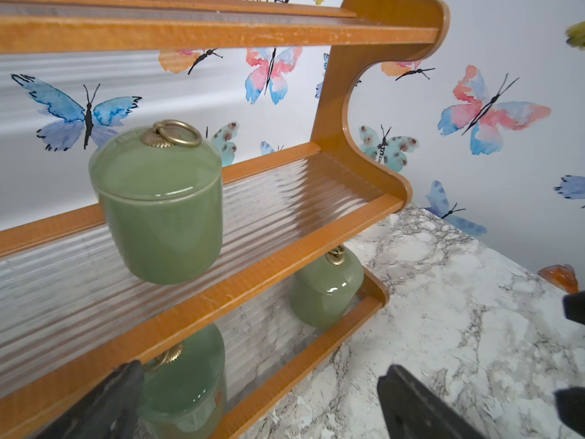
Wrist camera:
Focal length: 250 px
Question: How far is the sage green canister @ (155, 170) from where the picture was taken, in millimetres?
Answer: That's 137 mm.

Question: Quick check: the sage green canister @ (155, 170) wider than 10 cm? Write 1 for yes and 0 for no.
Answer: 0

